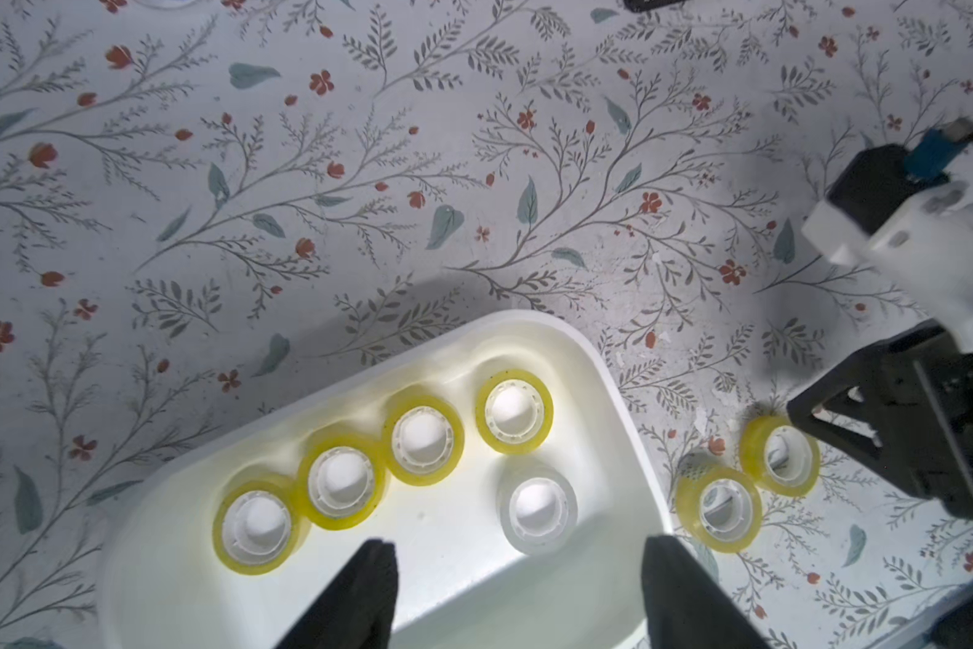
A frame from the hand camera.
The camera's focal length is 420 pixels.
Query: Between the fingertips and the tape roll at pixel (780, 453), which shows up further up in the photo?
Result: The tape roll at pixel (780, 453)
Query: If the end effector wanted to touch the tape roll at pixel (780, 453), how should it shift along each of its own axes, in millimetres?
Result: Right: 184 mm; down: 117 mm; forward: 155 mm
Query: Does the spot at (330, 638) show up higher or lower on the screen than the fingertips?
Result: Lower
